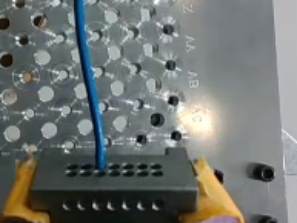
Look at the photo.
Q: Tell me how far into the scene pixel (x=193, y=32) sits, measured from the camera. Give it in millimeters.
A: 264 mm
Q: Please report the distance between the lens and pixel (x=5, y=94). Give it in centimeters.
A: 24.4 cm
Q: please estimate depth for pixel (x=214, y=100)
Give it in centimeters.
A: 26.7 cm
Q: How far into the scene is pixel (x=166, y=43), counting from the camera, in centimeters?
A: 26.1 cm
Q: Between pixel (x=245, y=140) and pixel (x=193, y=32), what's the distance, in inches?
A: 2.7 in
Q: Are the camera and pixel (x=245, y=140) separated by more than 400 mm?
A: No
